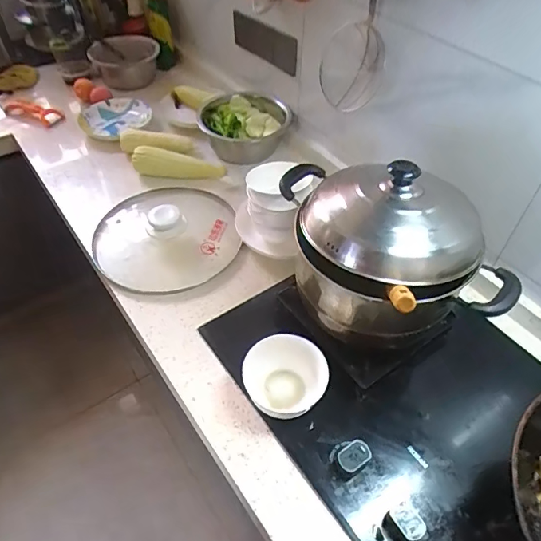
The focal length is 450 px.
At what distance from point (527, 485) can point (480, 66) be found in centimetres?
59.5

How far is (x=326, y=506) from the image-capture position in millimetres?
620

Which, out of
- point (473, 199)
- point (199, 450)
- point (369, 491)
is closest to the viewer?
point (369, 491)

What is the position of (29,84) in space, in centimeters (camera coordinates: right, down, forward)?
(-89.0, -68.7, 166.5)

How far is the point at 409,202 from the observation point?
0.609m

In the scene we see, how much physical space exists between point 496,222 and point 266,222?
428mm

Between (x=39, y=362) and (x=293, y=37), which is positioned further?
(x=39, y=362)

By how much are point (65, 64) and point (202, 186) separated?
0.952m

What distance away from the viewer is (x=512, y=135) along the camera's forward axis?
693 mm

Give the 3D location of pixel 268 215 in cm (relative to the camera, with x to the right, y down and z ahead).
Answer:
(-0.4, -11.1, 90.5)

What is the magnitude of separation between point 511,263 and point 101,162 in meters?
1.013

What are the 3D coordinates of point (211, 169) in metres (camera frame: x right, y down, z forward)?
(-0.152, -0.258, 1.148)

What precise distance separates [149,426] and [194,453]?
207 millimetres

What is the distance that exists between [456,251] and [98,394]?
1459 millimetres

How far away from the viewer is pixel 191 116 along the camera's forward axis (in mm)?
1491

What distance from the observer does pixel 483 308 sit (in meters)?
0.566

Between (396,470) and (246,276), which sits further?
(246,276)

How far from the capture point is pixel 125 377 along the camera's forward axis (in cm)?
163.4

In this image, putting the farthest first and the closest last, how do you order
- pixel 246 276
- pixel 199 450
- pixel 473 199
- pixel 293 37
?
1. pixel 199 450
2. pixel 293 37
3. pixel 246 276
4. pixel 473 199

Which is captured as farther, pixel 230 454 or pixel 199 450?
pixel 199 450

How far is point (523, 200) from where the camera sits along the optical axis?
756 millimetres

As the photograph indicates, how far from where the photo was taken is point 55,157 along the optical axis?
164.4 cm

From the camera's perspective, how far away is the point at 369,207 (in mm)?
629
